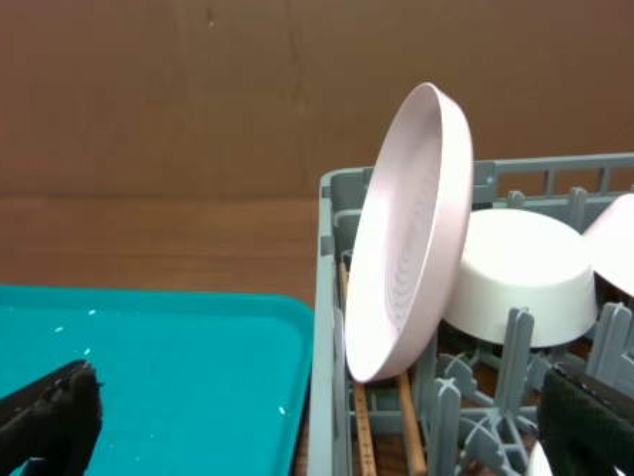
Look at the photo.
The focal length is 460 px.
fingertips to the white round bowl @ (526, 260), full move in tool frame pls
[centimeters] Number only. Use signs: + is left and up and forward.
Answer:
[-13.1, -7.5, 18.4]
